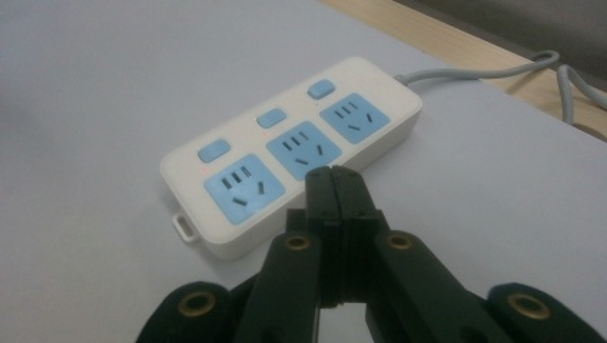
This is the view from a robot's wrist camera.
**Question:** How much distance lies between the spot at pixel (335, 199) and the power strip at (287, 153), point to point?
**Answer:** About 97 mm.

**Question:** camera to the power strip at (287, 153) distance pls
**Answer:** About 185 mm.

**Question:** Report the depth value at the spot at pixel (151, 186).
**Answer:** About 205 mm.

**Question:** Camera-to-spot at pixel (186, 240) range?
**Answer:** About 180 mm.

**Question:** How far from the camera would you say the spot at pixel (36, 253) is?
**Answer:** About 179 mm.

